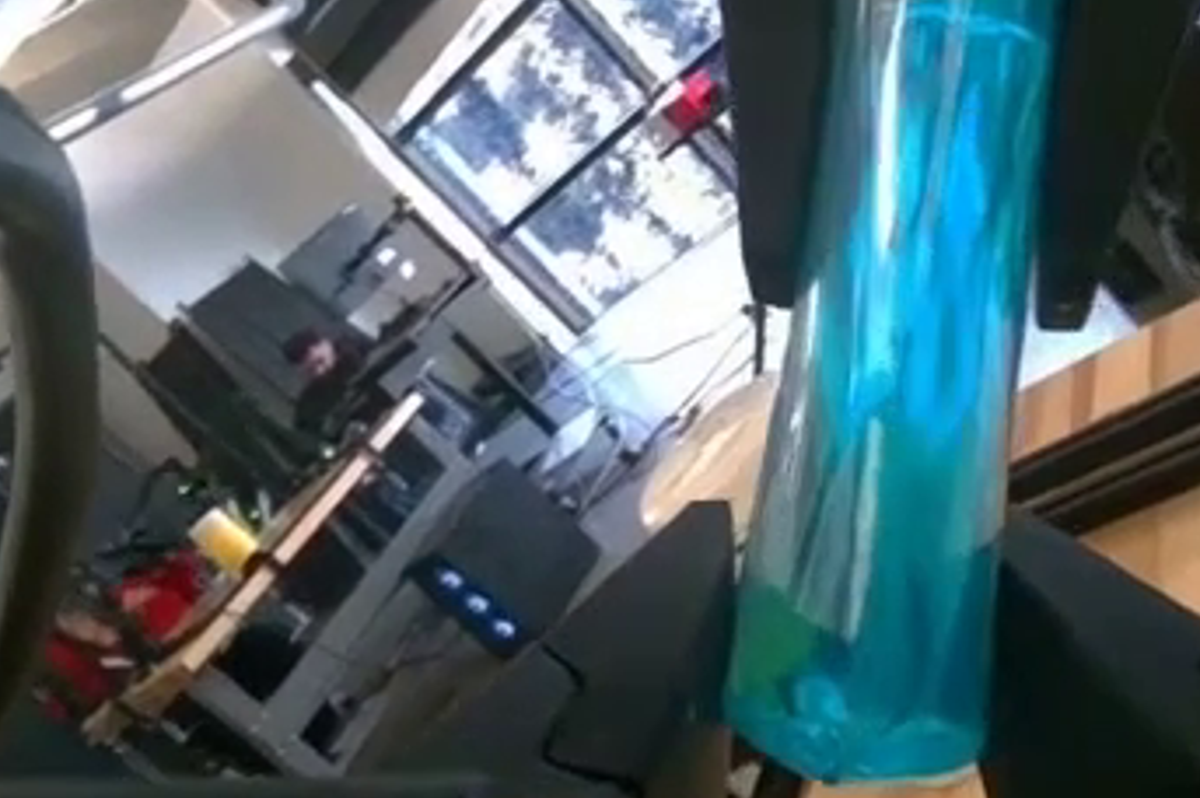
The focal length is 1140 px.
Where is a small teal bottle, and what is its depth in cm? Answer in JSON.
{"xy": [865, 582], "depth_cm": 8.1}
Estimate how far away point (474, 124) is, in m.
5.033
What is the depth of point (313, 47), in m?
5.008
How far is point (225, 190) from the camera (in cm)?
457.5
